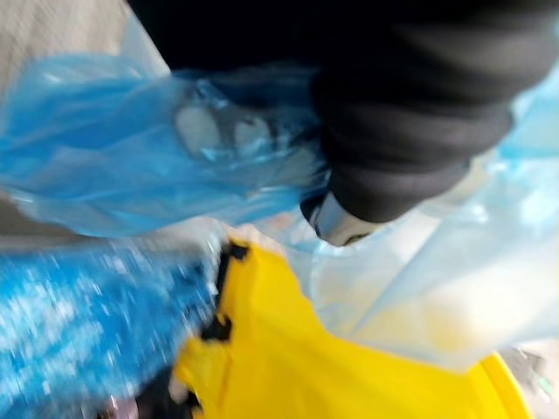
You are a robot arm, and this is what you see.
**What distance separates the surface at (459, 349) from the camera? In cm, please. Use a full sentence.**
Along the camera's viewing axis, the surface at (459, 349) is 17.3 cm out.

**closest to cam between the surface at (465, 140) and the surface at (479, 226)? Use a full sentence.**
Checking the surface at (465, 140) against the surface at (479, 226), the one with less depth is the surface at (465, 140).

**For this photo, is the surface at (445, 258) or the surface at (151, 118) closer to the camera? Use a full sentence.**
Depth-wise, of the surface at (445, 258) and the surface at (151, 118), the nearer is the surface at (151, 118).

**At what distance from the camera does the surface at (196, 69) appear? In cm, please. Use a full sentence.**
The surface at (196, 69) is at a depth of 8.4 cm.

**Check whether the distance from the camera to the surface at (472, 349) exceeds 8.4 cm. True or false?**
True

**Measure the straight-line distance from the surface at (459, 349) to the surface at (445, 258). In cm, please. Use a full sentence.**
In the real scene, the surface at (459, 349) and the surface at (445, 258) are separated by 7.7 cm, point to point.

